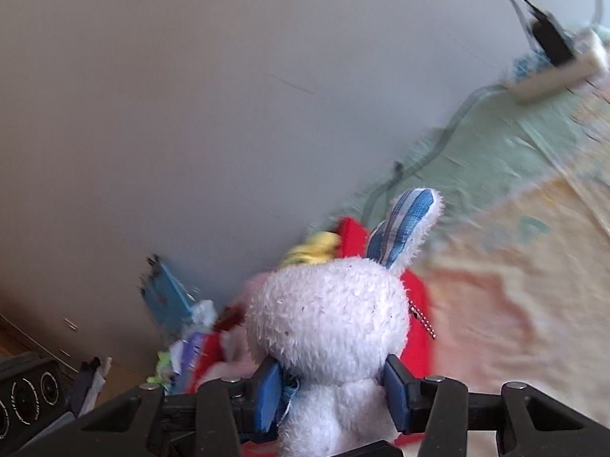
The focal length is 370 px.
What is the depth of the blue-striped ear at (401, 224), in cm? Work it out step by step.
Physical size ≈ 1.9 cm
Edges: (388, 216), (425, 238)
Size in the image = √((425 − 388)² + (238 − 216)²) = 43 px
Distance from the camera = focal length × physical size ÷ size in the image = 370 × 1.9 ÷ 43 = 16.3 cm
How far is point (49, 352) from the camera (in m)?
2.06
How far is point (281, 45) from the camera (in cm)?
59.0
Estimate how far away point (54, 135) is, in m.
0.78
